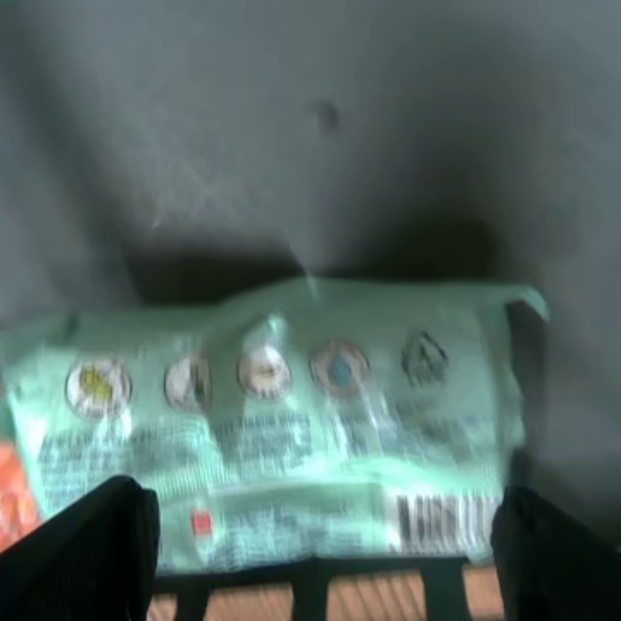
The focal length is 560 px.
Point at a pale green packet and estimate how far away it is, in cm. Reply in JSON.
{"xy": [307, 404], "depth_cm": 11.8}
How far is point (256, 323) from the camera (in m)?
0.120
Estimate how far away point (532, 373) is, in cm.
13.8
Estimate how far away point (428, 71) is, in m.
0.112
